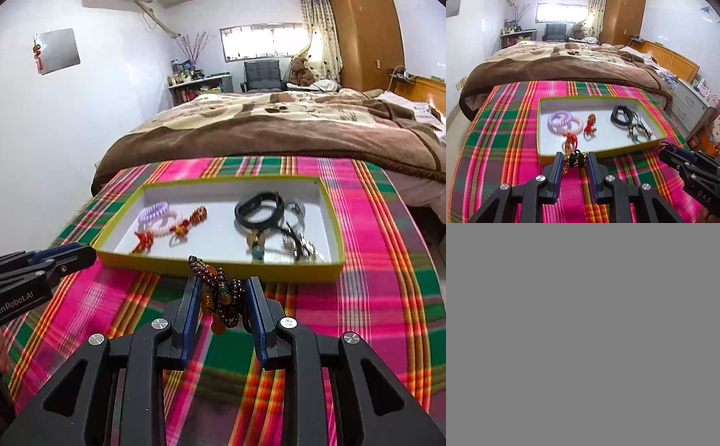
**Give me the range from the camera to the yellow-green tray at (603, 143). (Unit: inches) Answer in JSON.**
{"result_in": 8.9}

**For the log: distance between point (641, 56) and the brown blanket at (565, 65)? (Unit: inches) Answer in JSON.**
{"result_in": 51.9}

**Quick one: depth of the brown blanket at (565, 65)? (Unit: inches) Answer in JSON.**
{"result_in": 28.3}

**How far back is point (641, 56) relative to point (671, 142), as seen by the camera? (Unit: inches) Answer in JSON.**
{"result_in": 47.6}

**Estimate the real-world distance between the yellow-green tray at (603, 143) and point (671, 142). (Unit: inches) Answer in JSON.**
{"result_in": 8.1}

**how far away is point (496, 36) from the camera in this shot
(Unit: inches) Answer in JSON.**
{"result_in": 60.2}

